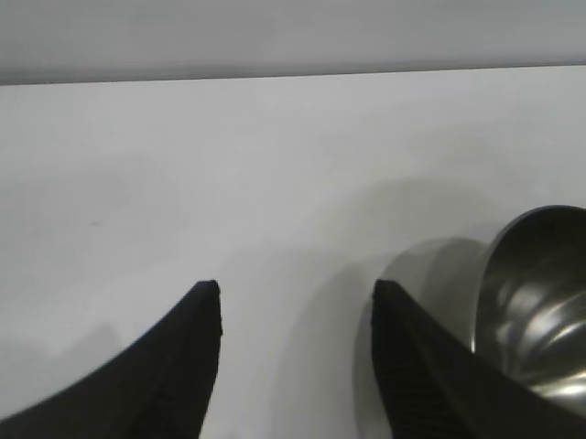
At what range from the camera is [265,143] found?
0.342m

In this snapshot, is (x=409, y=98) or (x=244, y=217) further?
(x=409, y=98)

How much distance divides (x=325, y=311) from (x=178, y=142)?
0.147 m

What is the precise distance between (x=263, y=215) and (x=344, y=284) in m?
0.072

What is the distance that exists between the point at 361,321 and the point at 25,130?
0.235 m

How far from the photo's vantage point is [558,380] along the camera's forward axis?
0.306m

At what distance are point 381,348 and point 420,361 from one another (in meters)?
0.029

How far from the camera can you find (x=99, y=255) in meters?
0.256

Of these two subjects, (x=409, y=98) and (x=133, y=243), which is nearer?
(x=133, y=243)

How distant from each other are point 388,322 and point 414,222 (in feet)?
0.892

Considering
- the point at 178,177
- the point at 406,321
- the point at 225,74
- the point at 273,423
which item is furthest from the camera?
the point at 225,74

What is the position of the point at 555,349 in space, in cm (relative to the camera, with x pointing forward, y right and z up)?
(30.6, 16.5, -9.3)

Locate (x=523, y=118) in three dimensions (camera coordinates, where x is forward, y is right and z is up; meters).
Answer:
(0.498, 0.235, 0.094)

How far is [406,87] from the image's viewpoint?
444 mm

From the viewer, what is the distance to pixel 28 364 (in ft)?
0.725

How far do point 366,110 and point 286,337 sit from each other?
215 millimetres

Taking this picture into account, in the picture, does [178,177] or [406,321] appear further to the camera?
[178,177]

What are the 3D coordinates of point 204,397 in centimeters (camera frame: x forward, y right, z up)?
(10.3, -2.1, -4.2)

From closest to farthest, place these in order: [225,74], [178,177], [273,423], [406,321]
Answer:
[406,321]
[273,423]
[178,177]
[225,74]

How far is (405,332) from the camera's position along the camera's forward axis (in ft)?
0.307

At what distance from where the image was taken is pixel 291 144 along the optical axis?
0.352 metres

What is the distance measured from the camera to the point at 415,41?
1.462 ft

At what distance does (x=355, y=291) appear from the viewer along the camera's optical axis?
317mm
